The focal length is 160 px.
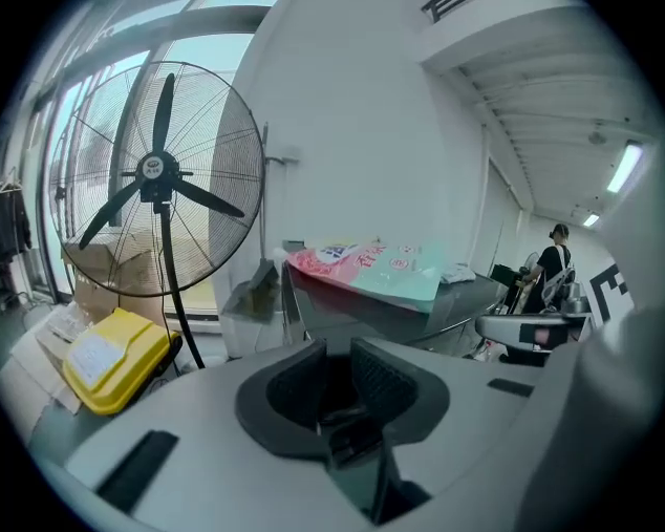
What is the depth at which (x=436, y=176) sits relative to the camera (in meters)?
0.975

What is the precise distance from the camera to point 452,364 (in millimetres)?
60

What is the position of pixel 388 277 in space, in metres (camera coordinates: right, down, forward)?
(0.068, 0.014, 0.186)

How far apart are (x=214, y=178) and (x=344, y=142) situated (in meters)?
0.639

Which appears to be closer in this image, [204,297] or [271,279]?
[271,279]

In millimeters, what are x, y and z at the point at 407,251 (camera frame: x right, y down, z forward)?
(104, -20, 207)

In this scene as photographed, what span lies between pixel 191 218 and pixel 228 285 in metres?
0.365

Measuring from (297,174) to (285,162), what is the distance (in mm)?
81

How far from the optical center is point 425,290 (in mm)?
159

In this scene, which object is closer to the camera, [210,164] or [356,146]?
[210,164]

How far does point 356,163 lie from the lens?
759mm

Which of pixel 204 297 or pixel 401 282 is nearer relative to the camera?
pixel 401 282

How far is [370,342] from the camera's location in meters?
0.097

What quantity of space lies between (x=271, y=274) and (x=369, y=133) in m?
0.928

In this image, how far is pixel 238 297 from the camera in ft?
2.130

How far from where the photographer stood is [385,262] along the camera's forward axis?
0.660 ft

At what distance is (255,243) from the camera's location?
2.288 ft

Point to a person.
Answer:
[550,272]
